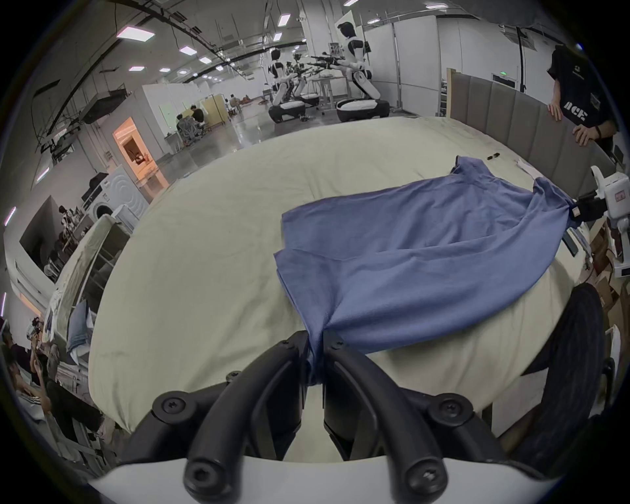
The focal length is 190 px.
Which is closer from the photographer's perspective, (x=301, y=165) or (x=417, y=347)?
(x=417, y=347)

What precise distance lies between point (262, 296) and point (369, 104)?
104.95 inches

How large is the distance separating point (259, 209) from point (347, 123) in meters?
0.776

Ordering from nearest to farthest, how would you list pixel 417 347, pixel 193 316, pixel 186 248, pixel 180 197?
pixel 417 347 → pixel 193 316 → pixel 186 248 → pixel 180 197

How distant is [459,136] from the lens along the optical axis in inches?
23.78

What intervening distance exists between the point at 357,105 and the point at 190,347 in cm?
275.9

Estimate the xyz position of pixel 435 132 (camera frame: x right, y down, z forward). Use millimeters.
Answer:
(582, -585, 651)

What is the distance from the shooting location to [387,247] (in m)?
0.274

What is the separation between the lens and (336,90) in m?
3.833

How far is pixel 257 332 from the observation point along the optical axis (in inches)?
9.90

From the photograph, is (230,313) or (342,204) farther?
(342,204)

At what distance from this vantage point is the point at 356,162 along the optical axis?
51.6 centimetres

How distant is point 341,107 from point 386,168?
2.353 m

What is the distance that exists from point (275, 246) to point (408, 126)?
2.965 feet

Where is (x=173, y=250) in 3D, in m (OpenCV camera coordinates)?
(-0.397, -0.006, 0.427)

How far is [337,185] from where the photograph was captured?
448 mm

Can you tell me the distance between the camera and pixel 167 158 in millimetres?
4710

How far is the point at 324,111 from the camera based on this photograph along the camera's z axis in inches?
121.53

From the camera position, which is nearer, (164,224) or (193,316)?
(193,316)

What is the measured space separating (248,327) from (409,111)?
3.725 m

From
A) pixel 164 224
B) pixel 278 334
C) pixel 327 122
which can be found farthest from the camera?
pixel 327 122

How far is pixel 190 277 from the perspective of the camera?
0.349 meters

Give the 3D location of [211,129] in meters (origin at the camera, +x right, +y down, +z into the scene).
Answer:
(-4.033, -4.793, 5.450)
